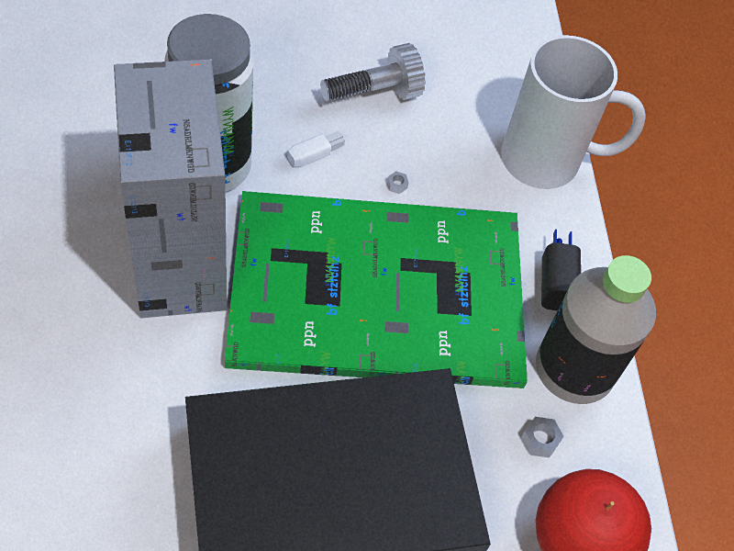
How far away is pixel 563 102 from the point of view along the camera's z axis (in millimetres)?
856

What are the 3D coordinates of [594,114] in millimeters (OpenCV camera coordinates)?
(183, -129, 874)

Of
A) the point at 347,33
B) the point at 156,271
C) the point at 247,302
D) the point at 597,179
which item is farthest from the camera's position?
the point at 597,179

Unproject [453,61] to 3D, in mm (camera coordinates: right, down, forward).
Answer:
(81, -199, 1018)

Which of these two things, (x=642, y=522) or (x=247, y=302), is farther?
(x=247, y=302)

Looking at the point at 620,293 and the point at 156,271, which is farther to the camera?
the point at 156,271

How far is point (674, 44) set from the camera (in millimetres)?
2106

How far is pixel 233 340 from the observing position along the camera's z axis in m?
0.827

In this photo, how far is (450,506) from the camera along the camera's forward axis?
73.4 centimetres

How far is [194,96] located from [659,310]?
1214 millimetres

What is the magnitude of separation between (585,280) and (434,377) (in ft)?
0.420

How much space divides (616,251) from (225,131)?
3.698 feet

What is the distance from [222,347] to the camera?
0.836m

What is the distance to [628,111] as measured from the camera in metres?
2.002

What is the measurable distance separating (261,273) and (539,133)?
0.254 m

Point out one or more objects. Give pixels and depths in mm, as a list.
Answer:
- bottle (596, 331): 759 mm
- plug (314, 149): 928 mm

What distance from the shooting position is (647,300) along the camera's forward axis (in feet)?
2.503

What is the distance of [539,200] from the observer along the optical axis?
3.092 ft
